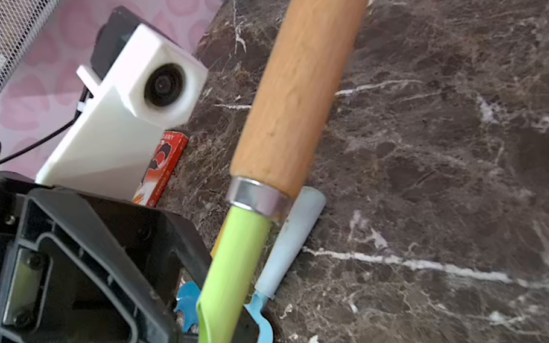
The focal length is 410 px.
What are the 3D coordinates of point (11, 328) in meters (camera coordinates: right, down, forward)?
(-0.099, 0.055, 0.135)

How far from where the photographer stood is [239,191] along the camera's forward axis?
10.4 cm

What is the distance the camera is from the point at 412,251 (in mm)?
328

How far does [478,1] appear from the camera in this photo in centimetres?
42.2

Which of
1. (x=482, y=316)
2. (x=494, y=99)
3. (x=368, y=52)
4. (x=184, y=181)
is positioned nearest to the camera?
(x=482, y=316)

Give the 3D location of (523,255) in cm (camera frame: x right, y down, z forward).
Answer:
(15.7, 5.3, 28.8)

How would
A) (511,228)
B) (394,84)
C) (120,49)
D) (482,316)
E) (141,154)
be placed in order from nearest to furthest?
(120,49) → (141,154) → (482,316) → (511,228) → (394,84)

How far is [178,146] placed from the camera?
574 mm

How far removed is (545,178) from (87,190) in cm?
29.5

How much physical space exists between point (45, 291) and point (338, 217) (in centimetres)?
27.9

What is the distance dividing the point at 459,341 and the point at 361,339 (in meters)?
0.06

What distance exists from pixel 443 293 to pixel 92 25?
2.038 feet

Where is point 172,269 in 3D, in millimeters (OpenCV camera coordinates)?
(-50, 44, 187)

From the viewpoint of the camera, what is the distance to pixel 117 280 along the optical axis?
4.98 inches

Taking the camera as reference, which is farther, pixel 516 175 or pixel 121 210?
pixel 516 175

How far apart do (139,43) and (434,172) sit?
26.6 cm

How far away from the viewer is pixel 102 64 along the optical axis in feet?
0.57

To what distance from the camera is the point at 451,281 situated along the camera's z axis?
301 millimetres

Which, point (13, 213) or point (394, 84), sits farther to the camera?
point (394, 84)

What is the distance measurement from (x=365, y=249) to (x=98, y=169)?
0.24 metres

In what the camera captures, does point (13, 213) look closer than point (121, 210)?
Yes

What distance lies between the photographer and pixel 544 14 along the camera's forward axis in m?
0.38

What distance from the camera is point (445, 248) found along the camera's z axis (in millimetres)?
316
